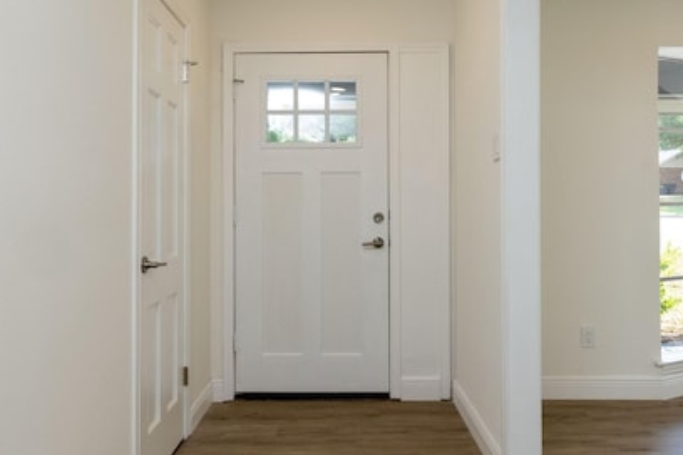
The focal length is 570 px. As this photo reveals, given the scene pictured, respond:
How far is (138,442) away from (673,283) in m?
3.40

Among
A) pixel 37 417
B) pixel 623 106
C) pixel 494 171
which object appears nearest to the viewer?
pixel 37 417

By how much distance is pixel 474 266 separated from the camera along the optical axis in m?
2.91

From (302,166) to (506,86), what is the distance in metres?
1.50

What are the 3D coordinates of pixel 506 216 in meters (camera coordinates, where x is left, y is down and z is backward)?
(-0.66, -0.04, -2.29)

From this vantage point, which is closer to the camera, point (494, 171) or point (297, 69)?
point (494, 171)

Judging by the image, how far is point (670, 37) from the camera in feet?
11.2

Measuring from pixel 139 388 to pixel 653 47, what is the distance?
10.9 ft

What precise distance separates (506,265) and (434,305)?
3.96 feet

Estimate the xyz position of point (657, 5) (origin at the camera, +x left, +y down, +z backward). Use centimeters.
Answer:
(-188, -132, -340)

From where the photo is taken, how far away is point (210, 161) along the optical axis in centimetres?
342

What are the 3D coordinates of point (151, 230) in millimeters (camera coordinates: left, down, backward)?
(782, 9, -2359)

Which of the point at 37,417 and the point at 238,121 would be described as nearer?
the point at 37,417

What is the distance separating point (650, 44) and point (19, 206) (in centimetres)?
346

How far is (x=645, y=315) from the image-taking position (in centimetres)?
344

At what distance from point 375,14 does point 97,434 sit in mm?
2722

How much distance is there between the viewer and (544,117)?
3386 mm

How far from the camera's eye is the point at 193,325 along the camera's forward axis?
118 inches

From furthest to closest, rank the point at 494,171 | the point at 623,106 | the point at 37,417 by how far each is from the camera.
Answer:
the point at 623,106
the point at 494,171
the point at 37,417

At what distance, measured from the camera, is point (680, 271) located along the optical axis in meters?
3.81

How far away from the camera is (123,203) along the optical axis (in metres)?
2.02

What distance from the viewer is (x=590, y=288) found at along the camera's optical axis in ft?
11.2

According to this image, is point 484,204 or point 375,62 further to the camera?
point 375,62
